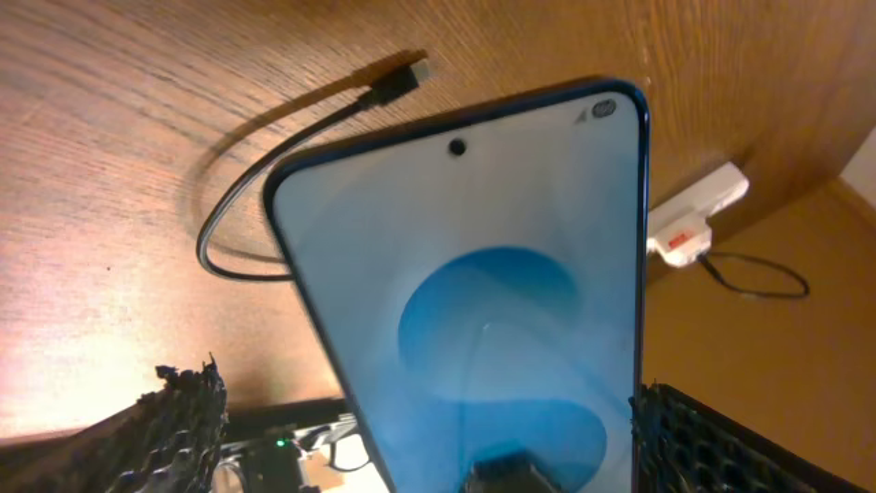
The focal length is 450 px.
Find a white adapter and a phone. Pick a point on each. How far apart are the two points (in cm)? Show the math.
White adapter: pixel (679, 232), depth ≈ 44.0 cm
Phone: pixel (457, 219), depth ≈ 8.6 cm
Difference across the image ≈ 23.6 cm
Depth difference = 44.0 − 8.6 = 35.4 cm
Distance = √(difference across the image² + depth difference²) = √(23.6² + 35.4²) = 42.5 cm
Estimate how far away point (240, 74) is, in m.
0.155
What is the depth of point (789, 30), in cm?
28.2
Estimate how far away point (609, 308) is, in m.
0.102
